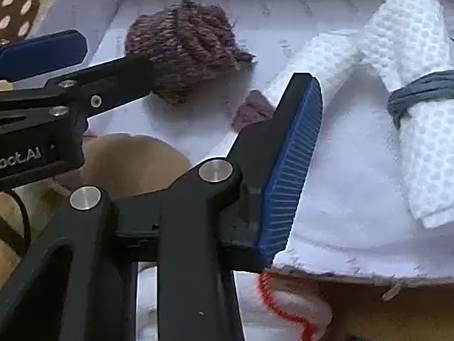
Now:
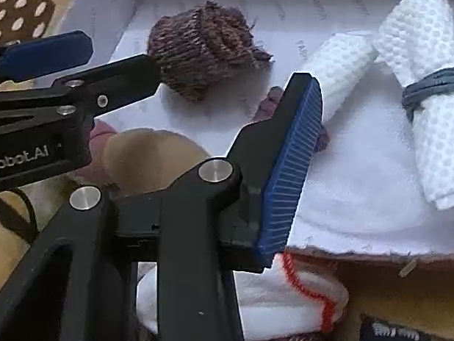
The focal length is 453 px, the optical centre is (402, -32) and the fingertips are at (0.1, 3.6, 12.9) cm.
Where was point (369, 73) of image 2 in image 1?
[354, 75]
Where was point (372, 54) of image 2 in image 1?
[357, 56]
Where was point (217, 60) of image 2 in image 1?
[194, 62]
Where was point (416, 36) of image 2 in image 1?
[404, 36]
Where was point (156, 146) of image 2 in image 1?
[136, 152]
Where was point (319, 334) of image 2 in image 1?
out of view
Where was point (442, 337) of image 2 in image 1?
out of view
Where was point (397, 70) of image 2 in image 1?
[384, 73]
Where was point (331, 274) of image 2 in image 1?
[312, 293]
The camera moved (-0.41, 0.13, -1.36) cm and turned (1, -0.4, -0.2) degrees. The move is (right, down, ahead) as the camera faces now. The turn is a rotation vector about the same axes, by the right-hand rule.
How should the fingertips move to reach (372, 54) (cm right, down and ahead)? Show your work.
Same point in image 1: (357, 56)
Lens distortion: small
With the camera's turn undone = (357, 56) rotated by (-1, 0.4, 0.2) degrees = (360, 64)
Disparity in x = 360 - 372 = -12 px
Pixels from centre = 360 - 402 = -42 px
Depth = (focal length × move right - pixels from centre × move ahead) / disparity = (453 × (-0.41) - (-42) × (-1.36)) / (-12) = (-185.73 - 57.12) / (-12) = -242.85 / (-12) = 20.2 cm
Right of the camera = (x - centre x) × depth / focal length = (372 - 402) × 20.2 / 453 = -1.3 cm
Down from the camera = (y - centre y) × depth / focal length = (54 - (-32)) × 20.2 / 453 = 3.8 cm
Offset = (right, down, depth) - fingertips = (-1.3, 3.8, 20.2) - (0.1, 3.6, 12.9) = (-1.4, 0.2, 7.3) cm
Is that point where the fingertips would close? no
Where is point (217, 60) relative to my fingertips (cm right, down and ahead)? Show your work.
Same point in image 1: (194, 62)
Lens distortion: too large to triangulate
Depth ≈ 20.4 cm
Right of the camera ≈ -9.0 cm
Down from the camera ≈ 4.5 cm
Offset = (right, down, depth) - fingertips = (-9.0, 4.5, 20.4) - (0.1, 3.6, 12.9) = (-9.1, 0.9, 7.5) cm
Is that point where the fingertips would close? no
